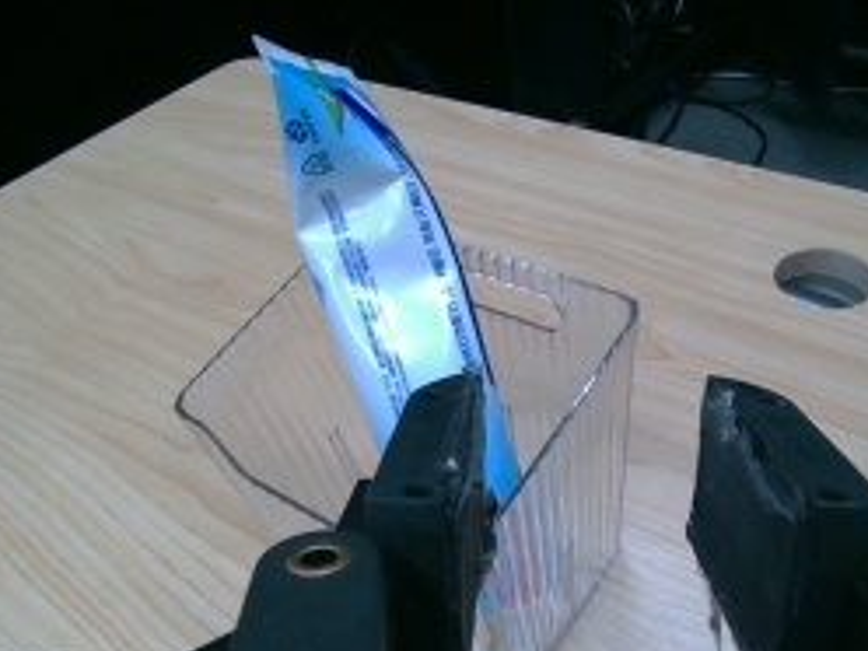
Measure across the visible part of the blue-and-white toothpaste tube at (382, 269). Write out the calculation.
True size: about 4.2 cm
Endpoints: (318, 294), (450, 245)
Size in pixels = sqrt((450 - 318)^2 + (294 - 245)^2) = 141 px
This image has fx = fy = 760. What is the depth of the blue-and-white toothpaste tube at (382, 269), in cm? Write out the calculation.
Depth = focal length * true size / size in pixels = 760 * 4.2 / 141 = 22.6 cm
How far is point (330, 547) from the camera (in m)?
0.07
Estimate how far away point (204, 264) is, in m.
0.45
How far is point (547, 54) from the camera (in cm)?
153.9
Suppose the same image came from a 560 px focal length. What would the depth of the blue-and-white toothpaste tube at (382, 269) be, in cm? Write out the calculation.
Depth = focal length * true size / size in pixels = 560 * 4.2 / 141 = 16.7 cm
